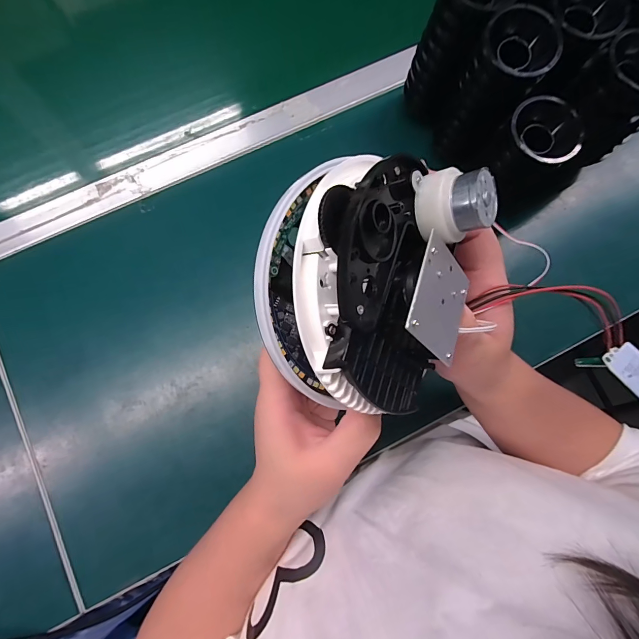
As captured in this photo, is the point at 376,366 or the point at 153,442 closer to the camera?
the point at 376,366

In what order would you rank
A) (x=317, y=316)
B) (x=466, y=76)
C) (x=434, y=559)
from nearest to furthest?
(x=317, y=316), (x=434, y=559), (x=466, y=76)

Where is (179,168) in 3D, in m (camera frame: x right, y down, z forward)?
(-0.156, -0.168, 0.383)

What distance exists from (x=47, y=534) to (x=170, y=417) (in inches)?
5.73

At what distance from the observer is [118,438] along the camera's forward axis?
31.8 cm

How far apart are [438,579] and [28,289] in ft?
1.46

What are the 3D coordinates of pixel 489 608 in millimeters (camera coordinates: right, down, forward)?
(91, 155, 179)

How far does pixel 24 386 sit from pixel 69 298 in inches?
3.82

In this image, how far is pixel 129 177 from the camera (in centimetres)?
37.9

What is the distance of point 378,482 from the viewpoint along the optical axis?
27.2cm

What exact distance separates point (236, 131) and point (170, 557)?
44.2cm

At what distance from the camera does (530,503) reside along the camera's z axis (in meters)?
0.21

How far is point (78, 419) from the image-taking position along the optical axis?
320mm

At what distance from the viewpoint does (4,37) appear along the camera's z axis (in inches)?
24.57

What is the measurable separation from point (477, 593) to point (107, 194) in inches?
18.56

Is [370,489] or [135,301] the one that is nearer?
[370,489]

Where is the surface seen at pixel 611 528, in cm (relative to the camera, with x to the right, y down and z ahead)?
(16.2, 11.7, 19.0)

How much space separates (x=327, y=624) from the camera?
18.4 centimetres

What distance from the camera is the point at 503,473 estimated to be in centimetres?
23.5

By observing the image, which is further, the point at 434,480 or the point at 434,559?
the point at 434,480

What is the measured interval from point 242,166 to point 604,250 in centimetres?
41.3

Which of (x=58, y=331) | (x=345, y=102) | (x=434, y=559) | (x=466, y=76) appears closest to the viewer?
(x=434, y=559)

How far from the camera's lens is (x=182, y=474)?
0.31 m
